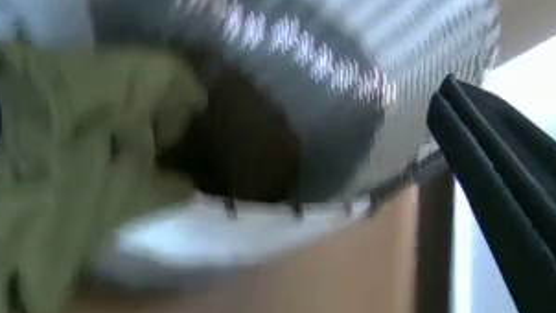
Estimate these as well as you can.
depth reading for pixel (383, 43) = 29.1 in
measured depth of pixel (232, 69) = 31.9 in
distance camera to pixel (293, 137) = 32.3 in
